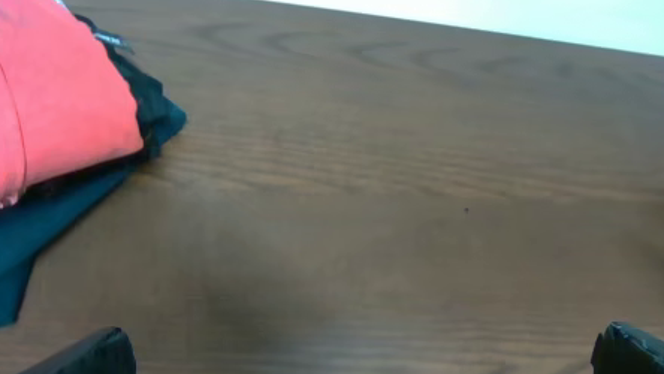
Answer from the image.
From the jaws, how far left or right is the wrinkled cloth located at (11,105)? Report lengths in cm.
21.1 centimetres to the left
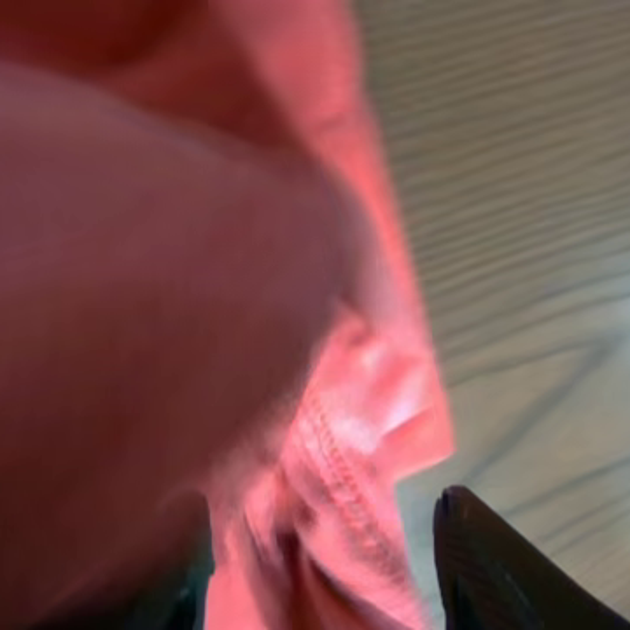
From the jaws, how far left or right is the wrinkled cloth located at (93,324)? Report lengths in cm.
6.3 centimetres to the left
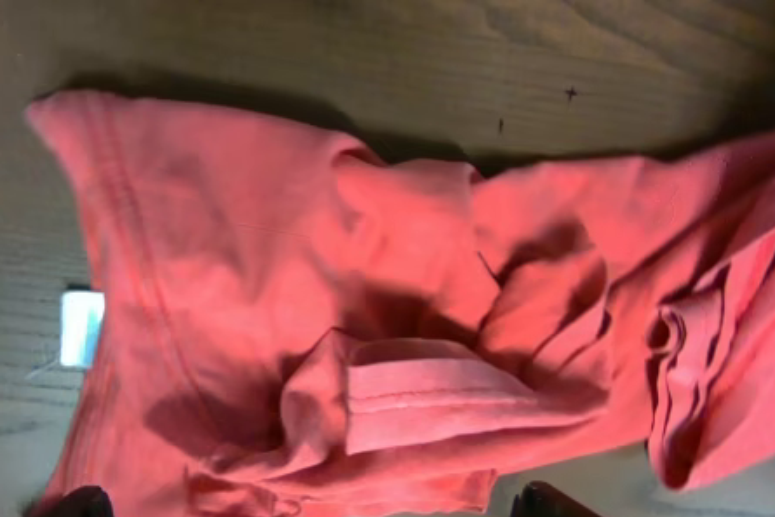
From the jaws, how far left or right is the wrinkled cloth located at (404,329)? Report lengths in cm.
4.1 centimetres to the right
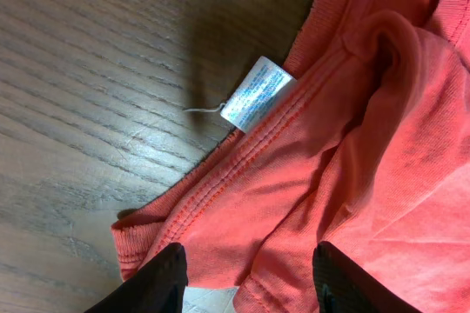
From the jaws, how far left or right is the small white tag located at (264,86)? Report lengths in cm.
0.7 centimetres to the right
